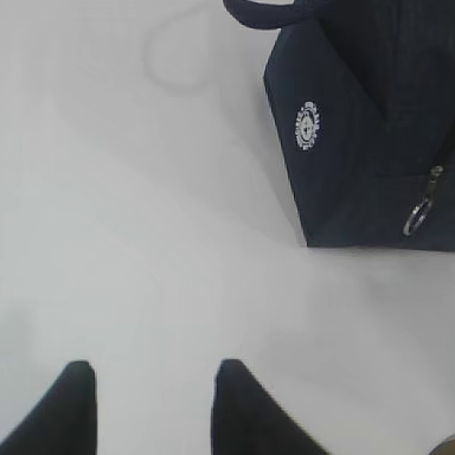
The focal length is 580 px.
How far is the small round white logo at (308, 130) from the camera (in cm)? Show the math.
Real size ≈ 3.3 cm
Edge pixels: (308, 102), (308, 151)
Size in the image = 151 - 102 = 49 px
Distance from the camera = focal length · real size / size in the image = 580 · 3.3 / 49 = 39.1 cm
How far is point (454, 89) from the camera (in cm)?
29.7
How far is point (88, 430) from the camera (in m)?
0.104
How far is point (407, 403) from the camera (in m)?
0.364
